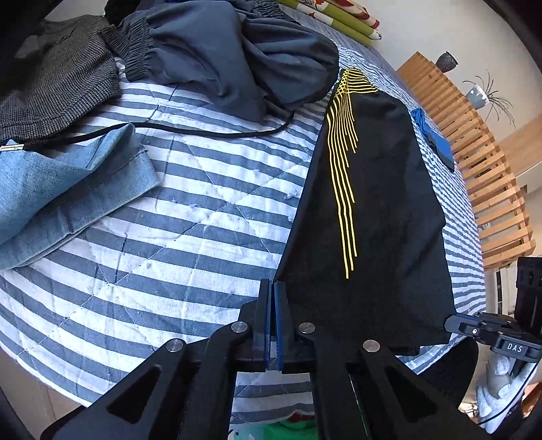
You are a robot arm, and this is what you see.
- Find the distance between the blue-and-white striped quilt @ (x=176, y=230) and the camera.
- 13.7 cm, roughly.
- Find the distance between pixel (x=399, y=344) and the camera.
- 18.0 cm, roughly.
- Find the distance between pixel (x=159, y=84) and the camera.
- 16.9 cm, roughly.
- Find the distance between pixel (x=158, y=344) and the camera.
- 10.8 cm, roughly.
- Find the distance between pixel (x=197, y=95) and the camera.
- 17.9 cm, roughly.
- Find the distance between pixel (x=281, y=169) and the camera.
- 19.2 cm, roughly.
